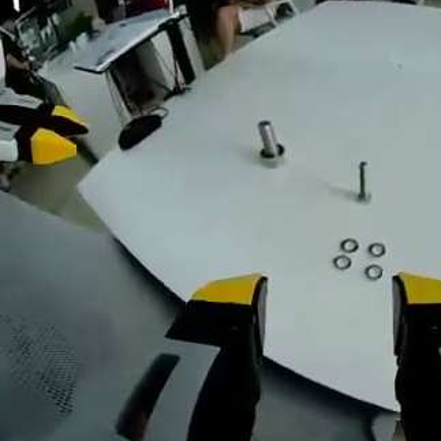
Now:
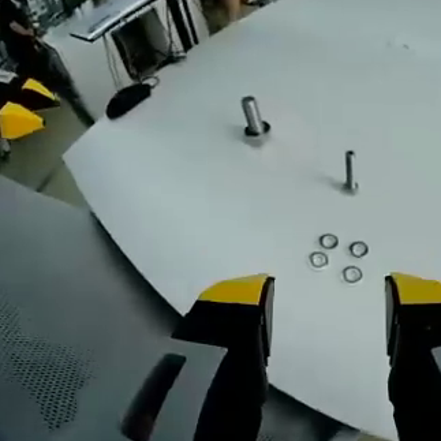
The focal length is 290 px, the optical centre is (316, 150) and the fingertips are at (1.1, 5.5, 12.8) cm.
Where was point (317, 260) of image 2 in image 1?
[341, 262]
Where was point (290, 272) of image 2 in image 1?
[315, 274]
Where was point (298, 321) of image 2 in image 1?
[323, 318]
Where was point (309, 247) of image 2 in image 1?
[332, 252]
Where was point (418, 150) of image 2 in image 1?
[421, 159]
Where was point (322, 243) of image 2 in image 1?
[344, 248]
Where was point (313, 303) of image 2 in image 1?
[340, 301]
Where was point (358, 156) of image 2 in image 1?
[369, 166]
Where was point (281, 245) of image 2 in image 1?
[306, 252]
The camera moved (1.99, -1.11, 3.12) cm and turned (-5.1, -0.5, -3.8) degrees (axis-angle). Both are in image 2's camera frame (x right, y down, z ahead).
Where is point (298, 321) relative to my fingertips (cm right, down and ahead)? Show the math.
Match in image 1: (323, 318)
Lens distortion: significant, but it mostly cancels in the depth
Without the rotation = (323, 318) rotated by (5.1, 0.5, 3.8) degrees = (315, 285)
Disparity in y = 285 - 321 = -36 px
Pixels from centre = 285 - 150 = 135 px
Depth = (focal length * move down - pixels from centre * move ahead) / disparity = (290 * (-1.11) - 135 * 3.12) / (-36) = (-321.9 - 421.2) / (-36) = -743.1 / (-36) = 20.6 cm
Right of the camera ≈ -1.5 cm
Down from the camera ≈ 14.0 cm
From the fingertips = (right, down, depth) - fingertips = (-1.5, 14.0, 20.6) - (1.1, 5.5, 12.8) = (-2.6, 8.5, 7.8) cm
Is that point where the fingertips would close? no
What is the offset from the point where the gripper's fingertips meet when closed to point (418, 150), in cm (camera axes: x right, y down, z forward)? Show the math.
Match in image 1: (421, 159)
Lens distortion: too large to triangulate
Depth ≈ 33.6 cm
Right of the camera ≈ 12.4 cm
Down from the camera ≈ 0.1 cm
From the fingertips = (right, down, depth) - fingertips = (12.4, 0.1, 33.6) - (1.1, 5.5, 12.8) = (11.3, -5.4, 20.8) cm
Is that point where the fingertips would close? no
